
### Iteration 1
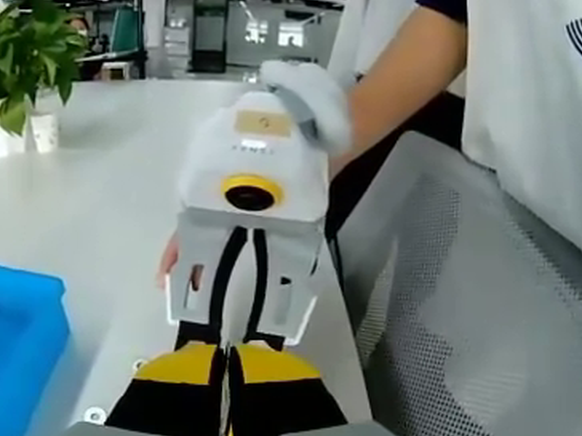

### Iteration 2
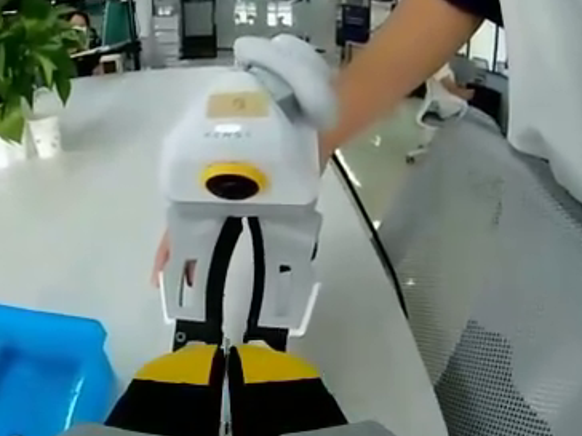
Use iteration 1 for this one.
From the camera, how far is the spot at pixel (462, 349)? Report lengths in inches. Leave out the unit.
8.4
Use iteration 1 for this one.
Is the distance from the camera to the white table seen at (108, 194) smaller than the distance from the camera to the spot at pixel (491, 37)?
No.
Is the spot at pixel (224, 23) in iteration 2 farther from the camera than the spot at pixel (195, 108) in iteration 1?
Yes.
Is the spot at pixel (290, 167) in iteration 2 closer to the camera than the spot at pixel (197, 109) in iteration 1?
Yes.
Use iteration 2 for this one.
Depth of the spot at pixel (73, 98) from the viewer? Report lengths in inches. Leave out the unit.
37.7
